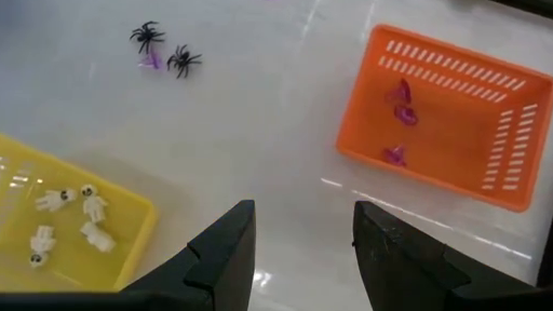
Query: How far back from the lens is the point at (541, 269) (m)? No need to be exact.
Result: Roughly 0.30 m
Query: How far is the point at (541, 269) from the point at (205, 138) (m)? No need to be exact.
Result: Roughly 0.32 m
Query: what is distance of the point at (428, 149) to the camera
(Unit: m) No need to be exact.
Result: Roughly 0.32 m
Query: how far away is the point at (496, 230) from the camera in this shot
(Unit: m) No need to be exact.
Result: Roughly 0.31 m
